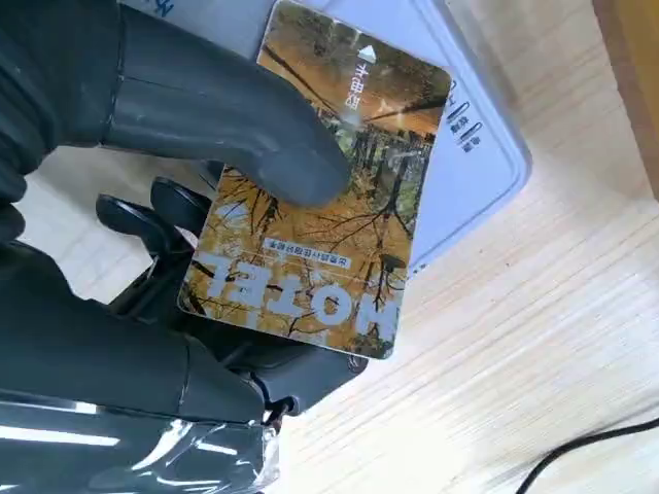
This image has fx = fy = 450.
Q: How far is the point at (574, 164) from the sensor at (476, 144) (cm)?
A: 7.1 cm
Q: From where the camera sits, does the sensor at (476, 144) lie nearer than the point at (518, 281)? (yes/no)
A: yes
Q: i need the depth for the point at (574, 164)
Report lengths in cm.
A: 18.4 cm
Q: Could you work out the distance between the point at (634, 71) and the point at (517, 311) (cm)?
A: 11.5 cm
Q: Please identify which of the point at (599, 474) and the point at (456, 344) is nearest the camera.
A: the point at (456, 344)
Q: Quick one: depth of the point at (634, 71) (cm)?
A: 15.4 cm
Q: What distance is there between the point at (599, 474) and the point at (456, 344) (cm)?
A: 18.1 cm
